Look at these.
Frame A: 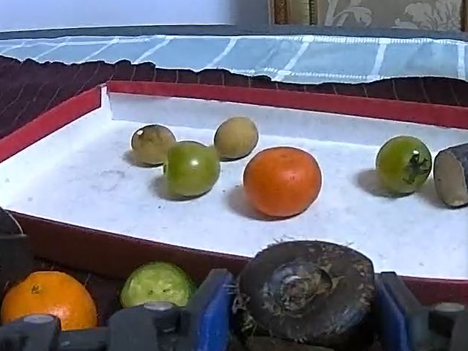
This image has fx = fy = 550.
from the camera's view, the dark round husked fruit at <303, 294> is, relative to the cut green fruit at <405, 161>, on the left.
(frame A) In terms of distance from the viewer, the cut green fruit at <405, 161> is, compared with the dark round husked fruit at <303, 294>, farther.
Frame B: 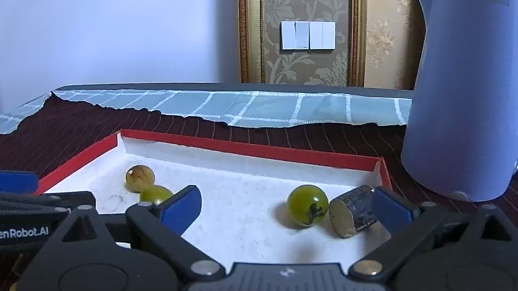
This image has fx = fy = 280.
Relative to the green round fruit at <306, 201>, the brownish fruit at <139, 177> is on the left in the image.
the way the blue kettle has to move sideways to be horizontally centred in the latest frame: left.
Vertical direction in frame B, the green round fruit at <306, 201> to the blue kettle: up.
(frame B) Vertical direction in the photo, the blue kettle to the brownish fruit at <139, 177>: down.
